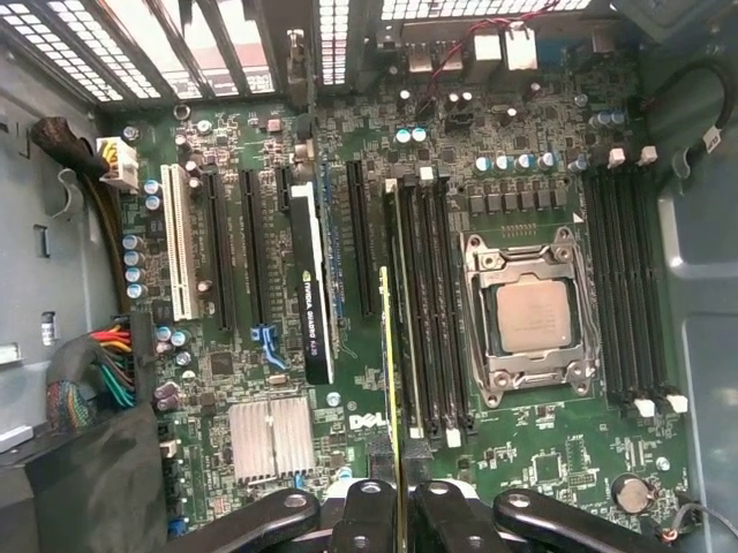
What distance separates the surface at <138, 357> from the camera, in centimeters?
23.8 cm.
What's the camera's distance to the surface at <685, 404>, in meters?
0.262 m.
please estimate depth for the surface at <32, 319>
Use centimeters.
18.8 cm.
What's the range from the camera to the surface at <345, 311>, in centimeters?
26.7 cm.
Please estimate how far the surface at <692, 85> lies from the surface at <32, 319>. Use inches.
13.6 in.
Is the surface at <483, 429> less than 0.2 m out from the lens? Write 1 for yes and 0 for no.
0
